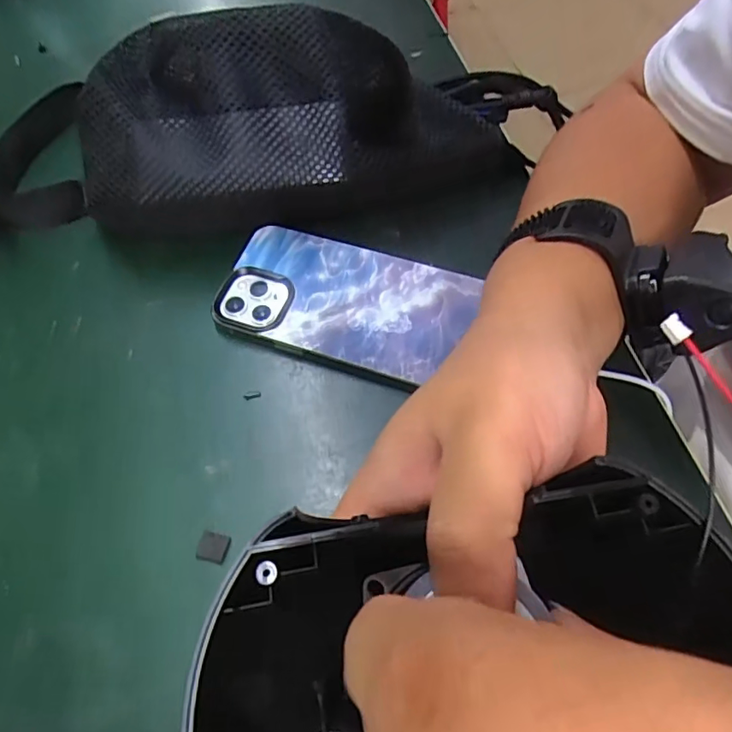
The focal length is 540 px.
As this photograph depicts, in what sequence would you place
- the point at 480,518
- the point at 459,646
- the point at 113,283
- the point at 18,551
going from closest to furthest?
the point at 459,646 → the point at 480,518 → the point at 18,551 → the point at 113,283

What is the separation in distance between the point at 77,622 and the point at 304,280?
20.9 centimetres

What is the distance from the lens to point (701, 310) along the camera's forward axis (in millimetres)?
205

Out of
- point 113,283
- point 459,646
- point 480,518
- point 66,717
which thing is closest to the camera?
point 459,646

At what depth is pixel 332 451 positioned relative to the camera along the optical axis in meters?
0.282

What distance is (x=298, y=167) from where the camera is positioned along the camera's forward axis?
0.295 metres

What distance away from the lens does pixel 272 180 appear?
300 mm

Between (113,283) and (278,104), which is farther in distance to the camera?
(113,283)

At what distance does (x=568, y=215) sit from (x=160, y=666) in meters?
0.268

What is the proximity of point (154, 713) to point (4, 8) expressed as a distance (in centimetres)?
59.2

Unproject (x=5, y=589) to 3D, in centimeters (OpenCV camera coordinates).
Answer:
(-17.0, 10.6, 25.2)

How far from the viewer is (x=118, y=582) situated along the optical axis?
9.94 inches

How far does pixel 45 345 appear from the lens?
31.9 cm

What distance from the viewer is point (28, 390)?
0.993 feet

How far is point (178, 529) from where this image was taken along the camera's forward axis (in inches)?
10.40

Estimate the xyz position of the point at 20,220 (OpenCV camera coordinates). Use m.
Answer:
(-0.220, -0.093, 0.341)

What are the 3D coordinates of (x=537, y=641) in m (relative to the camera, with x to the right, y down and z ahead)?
(0.023, 0.037, 0.071)

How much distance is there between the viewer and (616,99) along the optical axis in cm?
30.6

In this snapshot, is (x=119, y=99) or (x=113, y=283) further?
(x=113, y=283)

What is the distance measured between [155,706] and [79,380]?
0.174m

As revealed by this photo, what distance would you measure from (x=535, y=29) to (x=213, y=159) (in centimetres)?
23.1

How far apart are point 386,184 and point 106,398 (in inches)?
8.12

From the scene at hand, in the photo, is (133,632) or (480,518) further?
(133,632)
